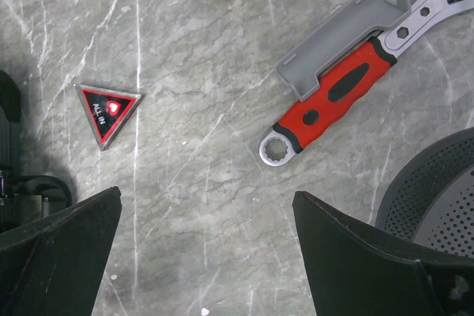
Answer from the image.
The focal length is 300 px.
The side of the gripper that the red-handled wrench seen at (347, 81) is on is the right.
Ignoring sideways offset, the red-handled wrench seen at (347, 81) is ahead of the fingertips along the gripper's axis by 12 cm.
